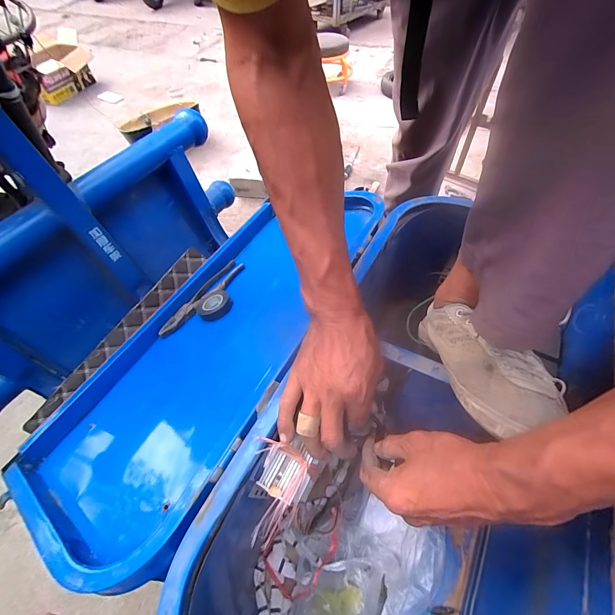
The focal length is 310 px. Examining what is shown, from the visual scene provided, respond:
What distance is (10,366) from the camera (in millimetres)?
497

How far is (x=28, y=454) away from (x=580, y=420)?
1.951 feet

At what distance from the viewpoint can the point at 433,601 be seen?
426 mm

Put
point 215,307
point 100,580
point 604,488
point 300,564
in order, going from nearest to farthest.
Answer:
point 604,488 < point 100,580 < point 300,564 < point 215,307

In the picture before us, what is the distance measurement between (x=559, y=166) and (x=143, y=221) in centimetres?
66.8

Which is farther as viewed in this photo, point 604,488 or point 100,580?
point 100,580

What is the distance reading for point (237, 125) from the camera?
1591 mm

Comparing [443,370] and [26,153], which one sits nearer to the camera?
[443,370]

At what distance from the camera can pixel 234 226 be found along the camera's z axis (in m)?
1.242

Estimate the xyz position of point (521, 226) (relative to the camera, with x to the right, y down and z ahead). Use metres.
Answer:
(0.160, -0.060, 0.235)

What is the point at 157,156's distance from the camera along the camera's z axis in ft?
2.000

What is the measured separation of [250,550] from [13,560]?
21.98 inches

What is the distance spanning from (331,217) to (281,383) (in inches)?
7.32

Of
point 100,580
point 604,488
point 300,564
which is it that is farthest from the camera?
point 300,564

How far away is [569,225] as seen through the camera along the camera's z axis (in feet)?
0.624

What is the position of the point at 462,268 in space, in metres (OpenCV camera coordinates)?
(0.181, -0.045, 0.366)

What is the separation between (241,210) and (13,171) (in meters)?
0.813

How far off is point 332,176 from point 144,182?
47.3cm

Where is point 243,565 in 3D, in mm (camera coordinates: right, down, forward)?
(-92, 368, 448)

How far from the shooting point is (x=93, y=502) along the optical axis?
57.6 centimetres

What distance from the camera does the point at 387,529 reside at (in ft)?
1.574

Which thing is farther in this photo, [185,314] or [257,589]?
[185,314]

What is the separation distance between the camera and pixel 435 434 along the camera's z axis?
0.933ft
